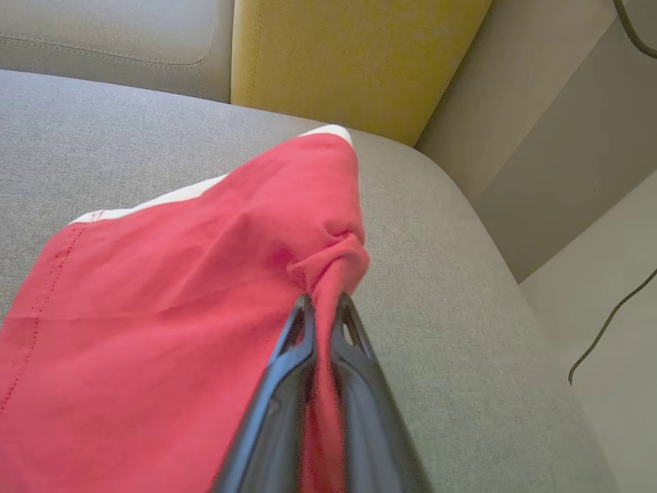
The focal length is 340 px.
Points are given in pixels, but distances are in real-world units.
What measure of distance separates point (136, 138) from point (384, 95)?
0.32 m

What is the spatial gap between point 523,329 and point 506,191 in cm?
23.0

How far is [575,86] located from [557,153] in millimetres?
70

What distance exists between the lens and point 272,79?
1.550 feet

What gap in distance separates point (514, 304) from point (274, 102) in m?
0.40

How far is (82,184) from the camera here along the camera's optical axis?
0.858ft

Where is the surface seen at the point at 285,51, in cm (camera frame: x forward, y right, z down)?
(44.7, -5.6, -24.9)

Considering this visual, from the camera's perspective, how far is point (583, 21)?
0.36 metres

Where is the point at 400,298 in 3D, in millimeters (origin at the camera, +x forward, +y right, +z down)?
(276, 59, 43)

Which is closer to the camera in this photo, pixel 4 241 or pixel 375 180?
pixel 4 241

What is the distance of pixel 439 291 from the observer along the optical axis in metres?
0.30

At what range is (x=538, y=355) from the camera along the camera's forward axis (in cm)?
28.3

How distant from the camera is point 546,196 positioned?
17.74 inches

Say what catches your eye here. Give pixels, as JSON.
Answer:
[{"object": "black cable", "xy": [615, 310]}]

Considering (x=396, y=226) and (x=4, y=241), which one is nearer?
(x=4, y=241)

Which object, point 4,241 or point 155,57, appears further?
point 155,57

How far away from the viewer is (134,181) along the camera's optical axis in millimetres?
281

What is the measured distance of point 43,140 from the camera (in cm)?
29.0
